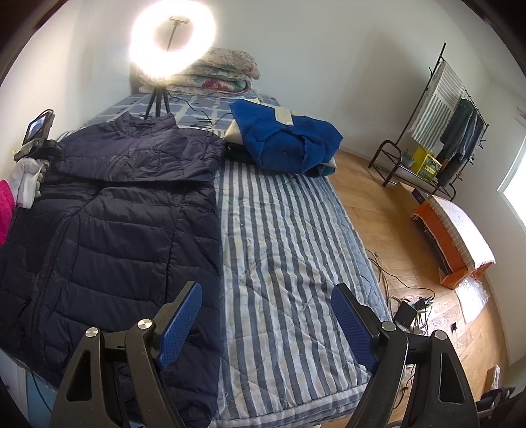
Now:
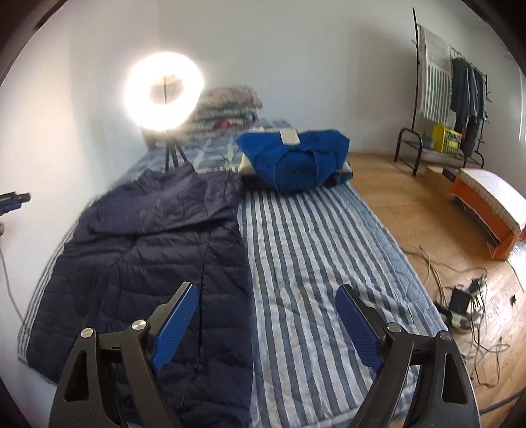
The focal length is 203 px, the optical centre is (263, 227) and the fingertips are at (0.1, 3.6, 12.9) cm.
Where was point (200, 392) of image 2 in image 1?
[168, 377]
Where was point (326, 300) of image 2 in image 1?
[295, 290]
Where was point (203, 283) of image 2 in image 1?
[172, 251]
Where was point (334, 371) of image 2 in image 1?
[298, 362]
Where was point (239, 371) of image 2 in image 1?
[207, 355]
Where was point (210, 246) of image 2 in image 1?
[183, 210]
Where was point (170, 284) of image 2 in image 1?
[135, 247]
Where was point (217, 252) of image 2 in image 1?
[190, 218]
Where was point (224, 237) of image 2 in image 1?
[199, 203]
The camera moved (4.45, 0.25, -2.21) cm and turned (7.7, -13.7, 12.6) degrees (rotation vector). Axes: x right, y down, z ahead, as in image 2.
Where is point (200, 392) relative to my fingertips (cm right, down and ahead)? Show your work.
Same point in image 1: (168, 377)
Lens distortion: large, but it mostly cancels out here
Corrected for the turn = (168, 377) rotated by (-7.7, 13.7, -12.6) degrees = (253, 426)
Shift in x = 253 - 200 = 53 px
Pixels from centre = 253 - 263 = -10 px
Depth = (focal length * move right - pixels from centre * move ahead) / shift = (203 * 4.45 - (-10) * (-2.21)) / 53 = (903.35 - 22.1) / 53 = 881.25 / 53 = 16.6 cm
Right of the camera ≈ -7.3 cm
Down from the camera ≈ 18.8 cm
Offset = (right, down, depth) - fingertips = (-7.3, 18.8, 16.6) - (0.1, 3.6, 12.9) = (-7.4, 15.2, 3.7) cm
Would the fingertips close on that exact spot? no
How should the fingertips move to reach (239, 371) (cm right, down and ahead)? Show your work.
Same point in image 1: (207, 355)
Lens distortion: large, but it mostly cancels out here
Corrected for the turn = (207, 355) rotated by (-7.7, 13.7, -12.6) degrees = (288, 398)
Shift in x = 288 - 239 = 49 px
Pixels from centre = 288 - 263 = 25 px
Depth = (focal length * move right - pixels from centre * move ahead) / shift = (203 * 4.45 - 25 * (-2.21)) / 49 = (903.35 - (-55.25)) / 49 = 958.6 / 49 = 19.6 cm
Right of the camera ≈ -3.0 cm
Down from the camera ≈ 17.2 cm
Offset = (right, down, depth) - fingertips = (-3.0, 17.2, 19.6) - (0.1, 3.6, 12.9) = (-3.1, 13.6, 6.7) cm
Would the fingertips close on that exact spot? no
